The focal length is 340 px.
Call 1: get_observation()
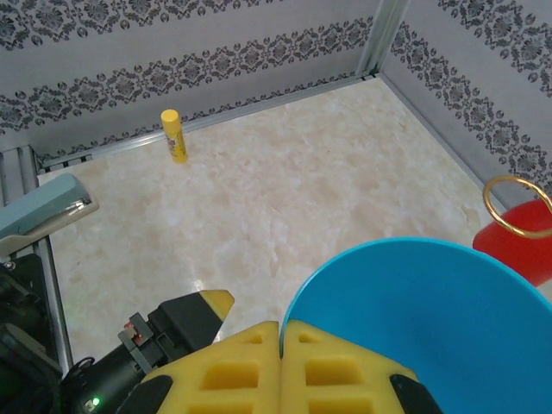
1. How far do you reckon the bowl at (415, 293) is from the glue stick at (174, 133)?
The real-world distance between the bowl at (415, 293) and the glue stick at (174, 133) is approximately 48.7 cm.
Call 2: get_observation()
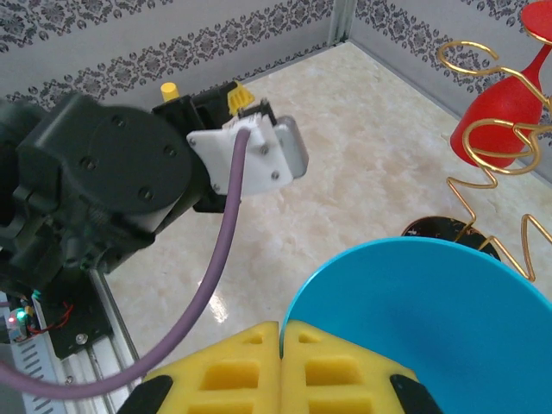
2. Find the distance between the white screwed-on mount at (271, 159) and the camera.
Looking through the camera, the white screwed-on mount at (271, 159) is about 23.5 cm away.
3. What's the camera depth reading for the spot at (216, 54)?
The z-distance from the camera to the spot at (216, 54) is 73.1 cm.
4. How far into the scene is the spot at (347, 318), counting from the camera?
The spot at (347, 318) appears at a camera distance of 12.4 cm.
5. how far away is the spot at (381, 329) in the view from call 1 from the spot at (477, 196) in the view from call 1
The segment joining the spot at (477, 196) in the view from call 1 and the spot at (381, 329) in the view from call 1 has a length of 58.7 cm.
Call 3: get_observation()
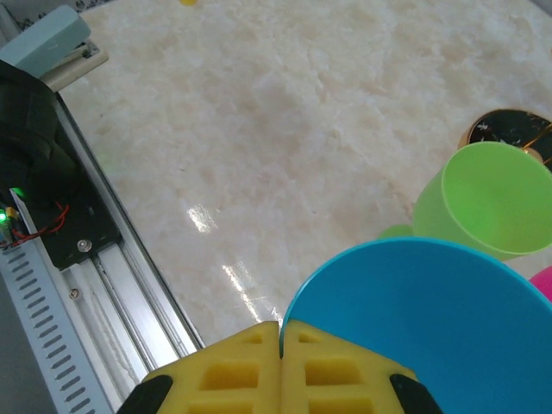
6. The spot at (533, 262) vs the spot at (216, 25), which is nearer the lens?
Between the spot at (533, 262) and the spot at (216, 25), the one more in the foreground is the spot at (533, 262).
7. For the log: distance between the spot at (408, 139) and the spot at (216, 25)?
The distance separating the spot at (408, 139) and the spot at (216, 25) is roughly 31.9 cm.
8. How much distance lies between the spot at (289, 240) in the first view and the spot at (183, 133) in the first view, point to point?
From the spot at (289, 240) in the first view to the spot at (183, 133) in the first view it is 28.7 cm.
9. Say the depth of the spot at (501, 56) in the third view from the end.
The camera is separated from the spot at (501, 56) in the third view from the end by 54.7 cm.
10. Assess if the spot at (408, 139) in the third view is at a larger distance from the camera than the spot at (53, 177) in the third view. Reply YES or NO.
YES
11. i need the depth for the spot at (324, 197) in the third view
The distance between the lens and the spot at (324, 197) in the third view is 39.8 cm.
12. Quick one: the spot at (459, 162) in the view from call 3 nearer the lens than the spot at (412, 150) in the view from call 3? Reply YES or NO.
YES
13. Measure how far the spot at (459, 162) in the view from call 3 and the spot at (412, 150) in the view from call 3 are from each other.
The 3D distance between the spot at (459, 162) in the view from call 3 and the spot at (412, 150) in the view from call 3 comes to 18.8 cm.
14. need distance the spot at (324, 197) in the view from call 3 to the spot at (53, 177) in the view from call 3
The distance of the spot at (324, 197) in the view from call 3 from the spot at (53, 177) in the view from call 3 is about 28.8 cm.
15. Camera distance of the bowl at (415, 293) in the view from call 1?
Looking through the camera, the bowl at (415, 293) in the view from call 1 is about 11.6 cm away.
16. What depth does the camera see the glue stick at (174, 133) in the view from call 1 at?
The distance from the camera to the glue stick at (174, 133) in the view from call 1 is 53.0 cm.
